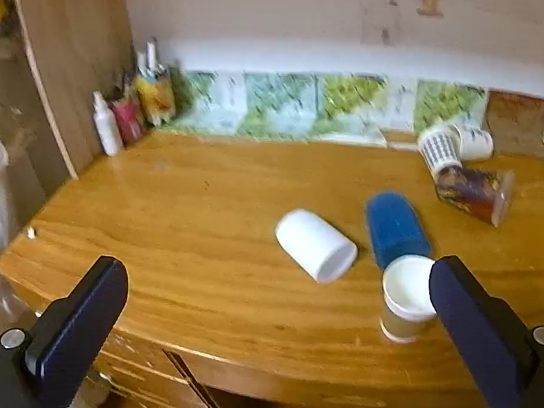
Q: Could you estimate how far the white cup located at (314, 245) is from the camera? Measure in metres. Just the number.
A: 0.43
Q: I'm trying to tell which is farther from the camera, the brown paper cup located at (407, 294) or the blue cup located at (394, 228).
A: blue cup
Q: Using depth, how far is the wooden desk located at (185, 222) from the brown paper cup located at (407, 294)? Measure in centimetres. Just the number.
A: 35
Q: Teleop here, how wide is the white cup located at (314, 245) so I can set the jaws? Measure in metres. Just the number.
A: 0.07
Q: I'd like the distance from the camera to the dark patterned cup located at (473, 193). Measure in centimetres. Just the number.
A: 48
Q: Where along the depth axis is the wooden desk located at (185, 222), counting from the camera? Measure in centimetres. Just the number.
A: 55
